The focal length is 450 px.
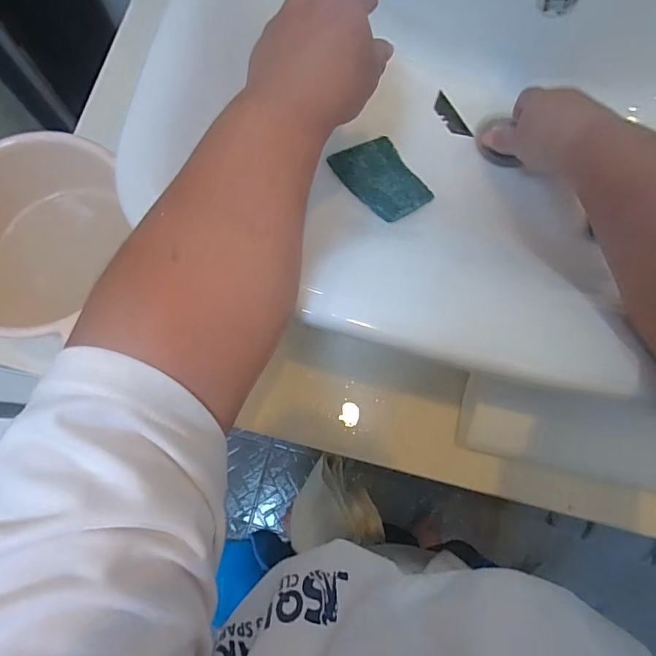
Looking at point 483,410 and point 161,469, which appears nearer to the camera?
point 161,469

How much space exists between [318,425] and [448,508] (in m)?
0.902

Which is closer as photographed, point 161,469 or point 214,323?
point 161,469

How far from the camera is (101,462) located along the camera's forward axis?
169 millimetres

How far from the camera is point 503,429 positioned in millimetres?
363

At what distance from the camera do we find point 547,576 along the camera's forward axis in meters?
0.919

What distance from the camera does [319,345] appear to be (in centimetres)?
41.7

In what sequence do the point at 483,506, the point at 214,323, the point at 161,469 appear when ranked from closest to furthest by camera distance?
the point at 161,469 → the point at 214,323 → the point at 483,506

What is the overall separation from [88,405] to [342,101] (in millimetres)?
203

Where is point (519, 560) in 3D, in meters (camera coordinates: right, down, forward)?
(0.429, 0.523, 1.016)

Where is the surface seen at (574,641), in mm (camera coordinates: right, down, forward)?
(108, 137, 197)

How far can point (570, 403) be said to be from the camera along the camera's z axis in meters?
0.342

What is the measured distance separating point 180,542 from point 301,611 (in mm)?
78

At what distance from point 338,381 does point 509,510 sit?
2.870 ft

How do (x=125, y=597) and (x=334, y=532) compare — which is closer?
(x=125, y=597)

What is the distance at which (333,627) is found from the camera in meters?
0.211

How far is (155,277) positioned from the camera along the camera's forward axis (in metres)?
0.196

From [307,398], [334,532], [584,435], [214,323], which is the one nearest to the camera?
[214,323]

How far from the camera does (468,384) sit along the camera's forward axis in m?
0.397

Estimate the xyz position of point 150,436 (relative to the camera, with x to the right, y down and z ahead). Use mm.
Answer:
(-71, 44, 182)

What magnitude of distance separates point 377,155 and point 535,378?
23.3cm

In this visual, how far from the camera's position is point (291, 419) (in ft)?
1.349

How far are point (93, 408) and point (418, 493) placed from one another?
1170 millimetres
